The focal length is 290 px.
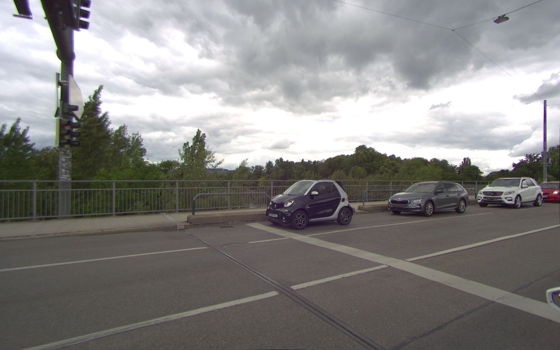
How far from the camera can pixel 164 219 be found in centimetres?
969

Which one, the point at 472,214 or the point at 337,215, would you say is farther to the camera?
the point at 472,214

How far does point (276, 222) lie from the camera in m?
9.98

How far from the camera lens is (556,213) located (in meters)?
12.5

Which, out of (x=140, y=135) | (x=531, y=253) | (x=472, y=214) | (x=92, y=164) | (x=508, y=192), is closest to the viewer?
(x=531, y=253)

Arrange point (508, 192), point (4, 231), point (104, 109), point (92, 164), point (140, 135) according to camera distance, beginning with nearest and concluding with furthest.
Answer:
point (4, 231), point (508, 192), point (92, 164), point (104, 109), point (140, 135)

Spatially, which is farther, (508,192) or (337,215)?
(508,192)

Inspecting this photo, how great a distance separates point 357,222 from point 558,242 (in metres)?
5.07

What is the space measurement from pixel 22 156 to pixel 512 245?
123 ft

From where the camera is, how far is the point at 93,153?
19.6 m

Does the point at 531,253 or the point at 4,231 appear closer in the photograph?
the point at 531,253

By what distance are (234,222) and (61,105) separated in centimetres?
649

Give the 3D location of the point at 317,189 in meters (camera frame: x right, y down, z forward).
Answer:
(1.22, 0.41, 9.90)

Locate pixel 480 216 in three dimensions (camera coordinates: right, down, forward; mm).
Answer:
(7971, 1520, 11520)

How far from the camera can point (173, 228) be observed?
8941 mm

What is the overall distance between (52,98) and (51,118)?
0.76 meters

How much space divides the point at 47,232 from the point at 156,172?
11.1 meters

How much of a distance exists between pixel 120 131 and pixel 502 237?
6976 cm

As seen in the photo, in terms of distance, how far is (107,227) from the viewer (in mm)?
8221

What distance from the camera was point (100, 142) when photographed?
19.9m

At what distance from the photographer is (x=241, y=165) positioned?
62.5 ft

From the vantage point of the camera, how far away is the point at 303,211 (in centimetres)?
914

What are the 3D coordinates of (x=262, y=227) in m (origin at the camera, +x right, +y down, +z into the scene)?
(-0.60, 1.51, 8.95)
